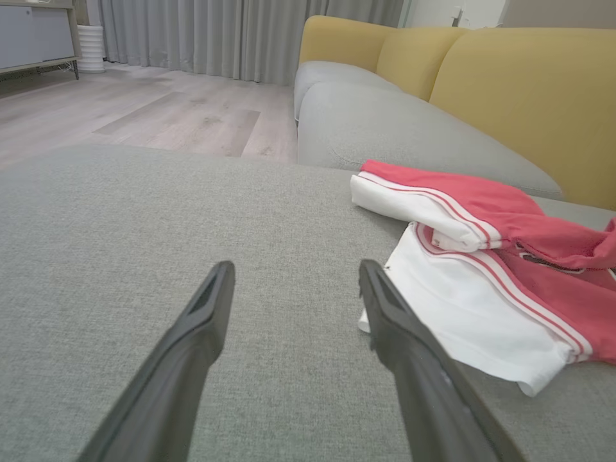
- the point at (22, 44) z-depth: 178.4 cm
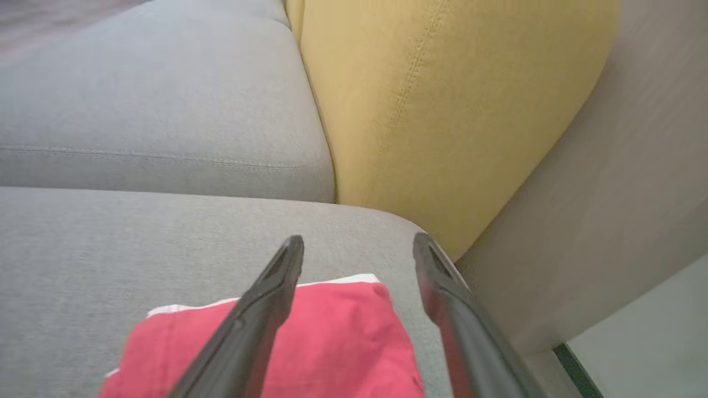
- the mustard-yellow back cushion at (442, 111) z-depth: 33.1 cm
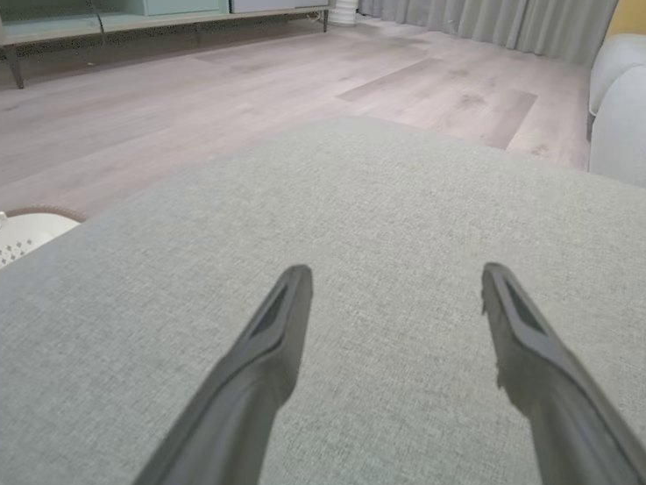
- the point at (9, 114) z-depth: 136.5 cm
